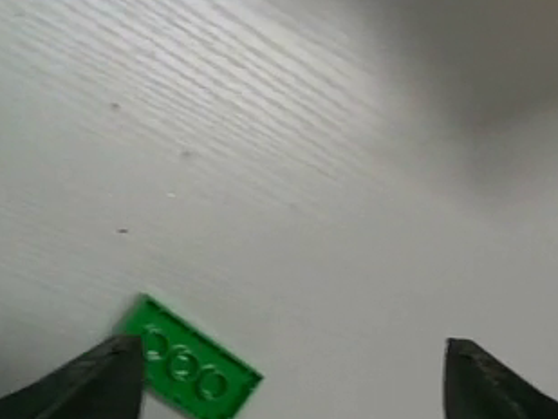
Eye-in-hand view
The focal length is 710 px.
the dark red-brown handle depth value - not in the image
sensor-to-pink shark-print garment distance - no pink shark-print garment in this image
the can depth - not in frame
